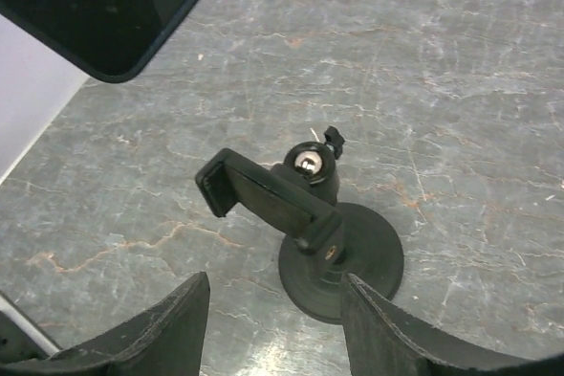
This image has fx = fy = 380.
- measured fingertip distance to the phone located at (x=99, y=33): 11.2 cm
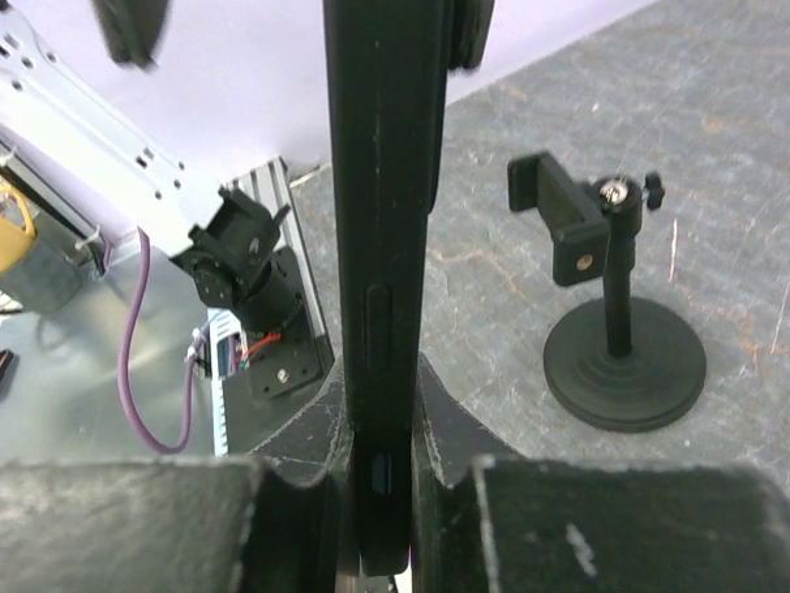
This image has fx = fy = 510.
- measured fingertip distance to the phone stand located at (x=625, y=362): 27.5 cm
